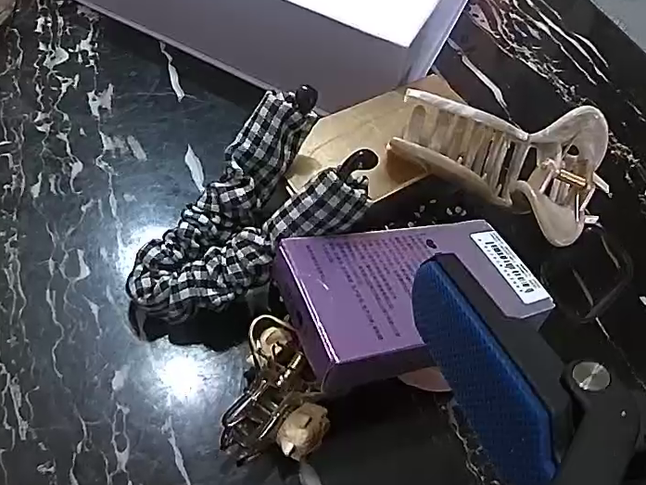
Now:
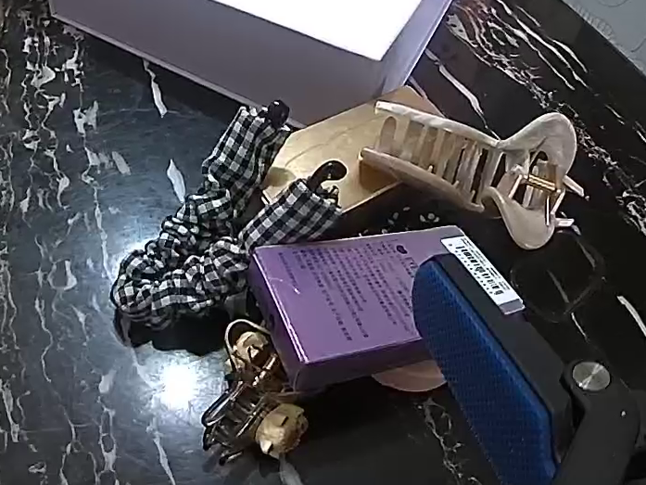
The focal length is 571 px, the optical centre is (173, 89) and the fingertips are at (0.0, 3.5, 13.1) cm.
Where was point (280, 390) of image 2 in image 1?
[304, 390]
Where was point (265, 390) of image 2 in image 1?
[289, 390]
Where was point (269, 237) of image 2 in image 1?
[296, 229]
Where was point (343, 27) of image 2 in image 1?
[368, 12]
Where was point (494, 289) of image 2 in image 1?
[524, 287]
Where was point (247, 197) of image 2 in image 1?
[272, 186]
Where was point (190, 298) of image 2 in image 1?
[210, 291]
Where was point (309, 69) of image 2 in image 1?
[334, 54]
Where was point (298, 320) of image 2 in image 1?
[328, 317]
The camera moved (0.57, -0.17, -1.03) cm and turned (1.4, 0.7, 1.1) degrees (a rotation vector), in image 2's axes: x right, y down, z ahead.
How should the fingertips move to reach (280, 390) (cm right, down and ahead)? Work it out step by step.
Match in image 1: (304, 390)
Lens distortion: too large to triangulate
Depth by eye ≈ 16.4 cm
Right of the camera ≈ 3.5 cm
Down from the camera ≈ 9.8 cm
Offset = (right, down, depth) − fingertips = (3.5, 9.8, 16.4) − (0.0, 3.5, 13.1) = (3.5, 6.3, 3.3) cm
Between the fingers? no
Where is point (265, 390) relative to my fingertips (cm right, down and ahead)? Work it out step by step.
Match in image 1: (289, 390)
Lens distortion: too large to triangulate
Depth by eye ≈ 16.4 cm
Right of the camera ≈ 3.0 cm
Down from the camera ≈ 9.7 cm
Offset = (right, down, depth) − fingertips = (3.0, 9.7, 16.4) − (0.0, 3.5, 13.1) = (3.0, 6.2, 3.3) cm
Between the fingers? no
